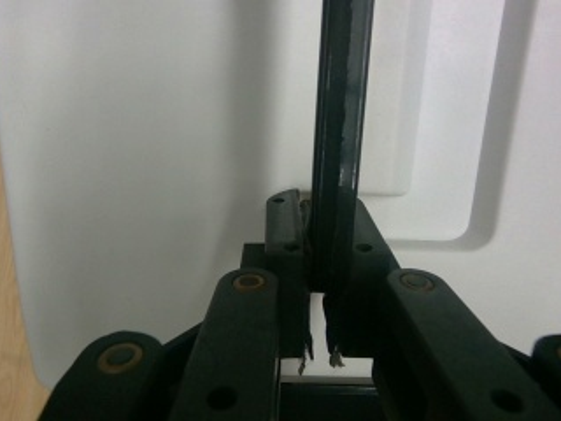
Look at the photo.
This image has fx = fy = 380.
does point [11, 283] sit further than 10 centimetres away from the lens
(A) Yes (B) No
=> (A) Yes
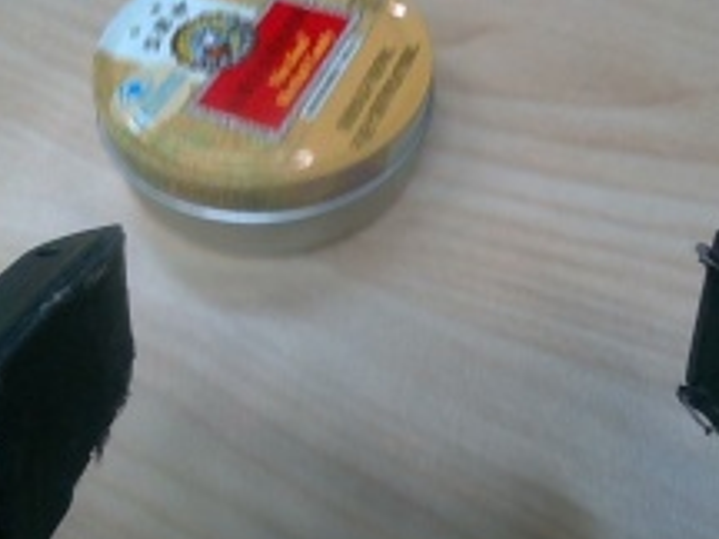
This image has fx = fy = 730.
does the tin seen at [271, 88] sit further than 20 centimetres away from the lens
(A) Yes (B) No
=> (B) No
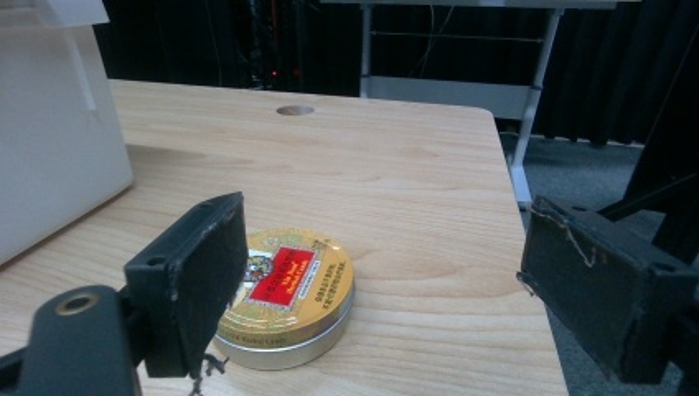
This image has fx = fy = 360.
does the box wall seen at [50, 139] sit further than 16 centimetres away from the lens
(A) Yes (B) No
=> (A) Yes
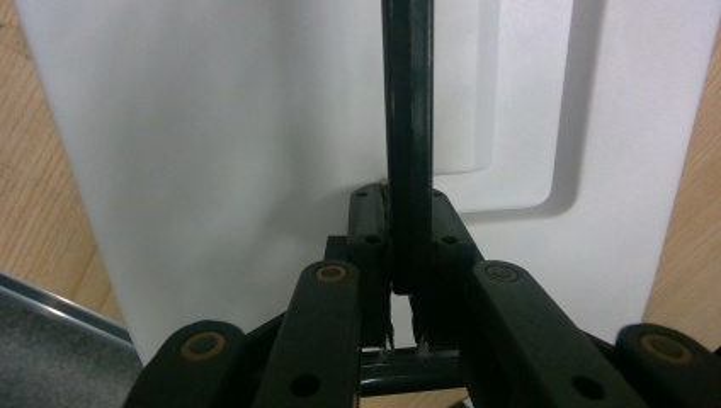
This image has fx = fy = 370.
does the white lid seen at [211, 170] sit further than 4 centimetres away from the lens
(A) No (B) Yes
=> (B) Yes
